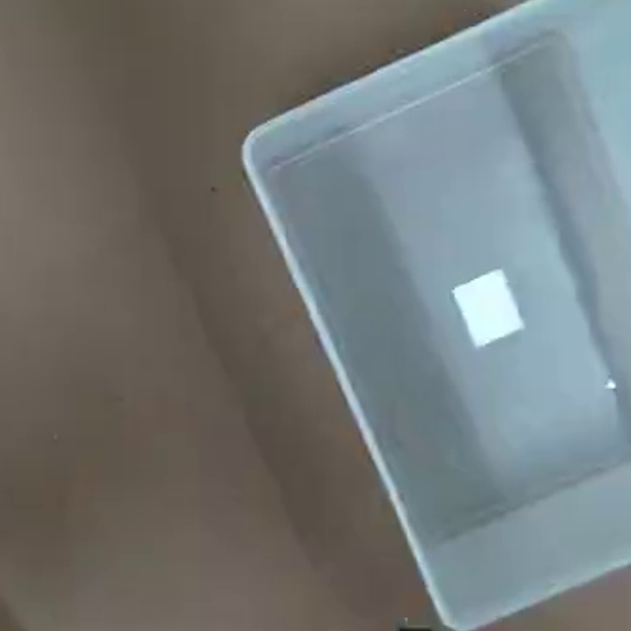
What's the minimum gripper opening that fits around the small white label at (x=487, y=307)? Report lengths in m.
0.036 meters
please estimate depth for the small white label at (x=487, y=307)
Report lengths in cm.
50.4 centimeters
